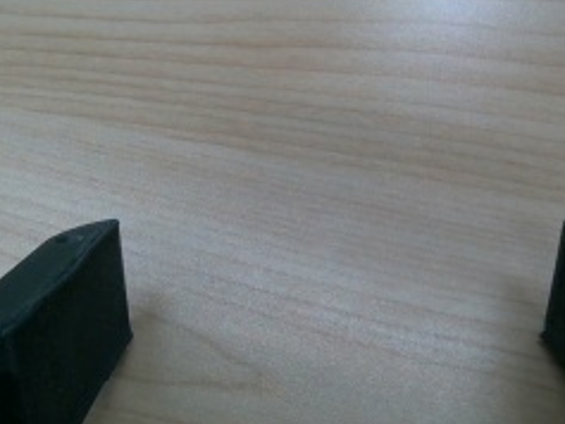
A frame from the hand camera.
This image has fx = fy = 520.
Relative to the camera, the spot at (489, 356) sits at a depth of 100 millimeters.
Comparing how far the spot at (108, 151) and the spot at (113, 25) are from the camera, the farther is the spot at (113, 25).
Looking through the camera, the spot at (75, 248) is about 78 millimeters away.
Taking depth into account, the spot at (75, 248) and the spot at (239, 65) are 76 millimeters apart.
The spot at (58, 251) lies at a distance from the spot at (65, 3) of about 101 millimeters.
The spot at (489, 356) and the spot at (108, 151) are 95 millimeters apart.
